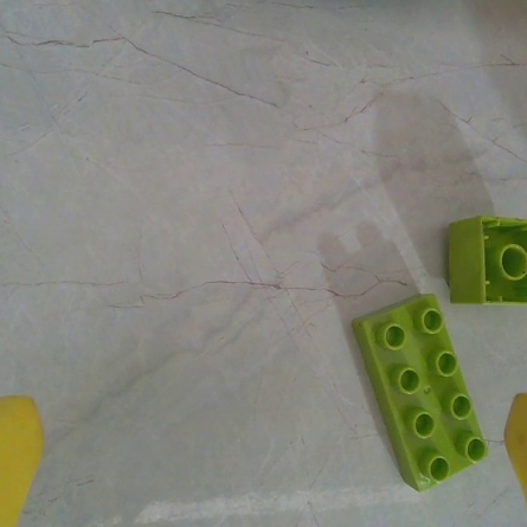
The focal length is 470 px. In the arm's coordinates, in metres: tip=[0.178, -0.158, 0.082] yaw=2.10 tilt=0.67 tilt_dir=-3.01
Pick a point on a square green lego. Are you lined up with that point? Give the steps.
Square green lego: at (501, 261)
Going straight down, the gripper lands at: (213, 379)
Offset right in the picture ≈ 0.106 m
Offset up in the picture ≈ 0.040 m
Picture right, in the arm's axes = (cos(yaw), sin(yaw)) = (cos(2.10), sin(2.10)) = (-0.505, 0.863)
Picture up, in the arm's axes = (-sin(yaw), cos(yaw)) = (-0.863, -0.505)
Move = offset right * picture right + offset up * picture up = 0.106 * (-0.505, 0.863) + 0.040 * (-0.863, -0.505) = (-0.088, 0.071) m
New position = tip + move = (0.178, -0.158) + (-0.088, 0.071) = (0.090, -0.087) m
Length of the move = sqrt((-0.088)^2 + 0.071^2) = 0.113 m
Lined up (within 0.02 m)? 0.113 >= 0.02, so no
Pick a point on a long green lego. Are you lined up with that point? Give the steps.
Long green lego: at (422, 400)
Going straight down, the gripper lands at: (213, 379)
Offset right in the picture ≈ 0.072 m
Offset up in the picture ≈ -0.009 m
Picture right, in the arm's axes = (cos(yaw), sin(yaw)) = (cos(2.10), sin(2.10)) = (-0.505, 0.863)
Picture up, in the arm's axes = (-sin(yaw), cos(yaw)) = (-0.863, -0.505)
Move = offset right * picture right + offset up * picture up = 0.072 * (-0.505, 0.863) + (-0.009) * (-0.863, -0.505) = (-0.029, 0.067) m
New position = tip + move = (0.178, -0.158) + (-0.029, 0.067) = (0.149, -0.091) m
Length of the move = sqrt((-0.029)^2 + 0.067^2) = 0.073 m
Lined up (within 0.02 m)? 0.073 >= 0.02, so no
